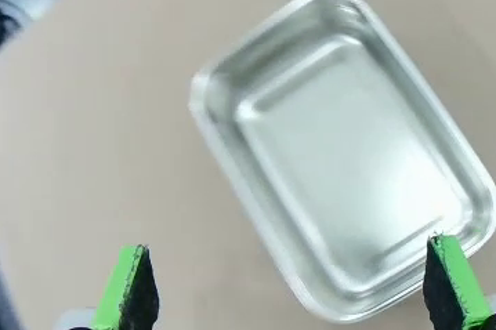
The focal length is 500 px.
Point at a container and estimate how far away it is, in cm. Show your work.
Pixel: (347, 162)
Opposite edges: (250, 215), (433, 93)
Span in the image = sqrt((433 - 250)**2 + (215 - 93)**2) = 220 px
Actual span ~ 13.8 cm
Depth = focal length * actual span / span in the image = 500 * 13.8 / 220 = 31.4 cm
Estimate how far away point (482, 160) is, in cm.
32.6
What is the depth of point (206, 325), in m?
0.349
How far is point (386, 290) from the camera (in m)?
0.318
